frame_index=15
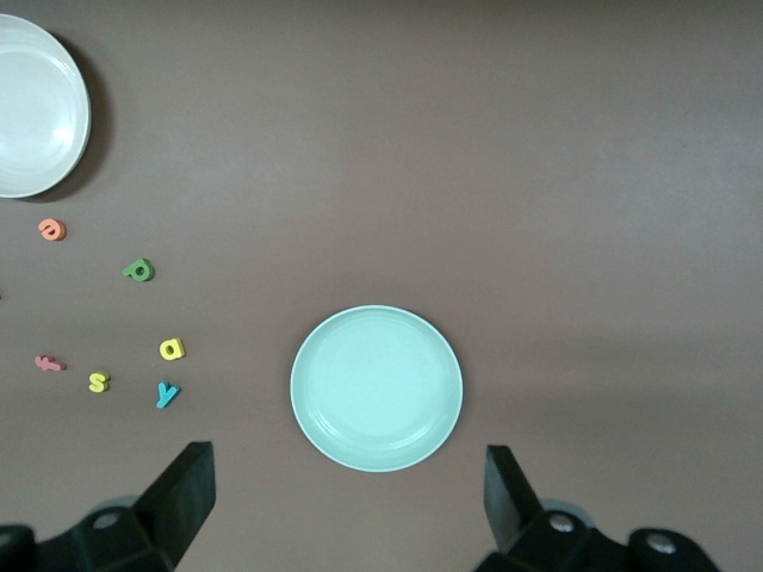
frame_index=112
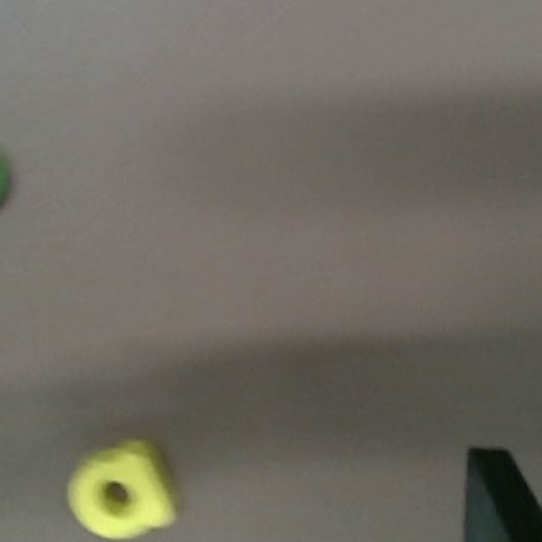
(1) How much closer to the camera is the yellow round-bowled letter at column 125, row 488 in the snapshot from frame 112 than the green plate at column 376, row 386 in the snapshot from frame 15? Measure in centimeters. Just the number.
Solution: 30.4
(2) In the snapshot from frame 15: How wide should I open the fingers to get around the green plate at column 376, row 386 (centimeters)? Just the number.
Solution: 20.1
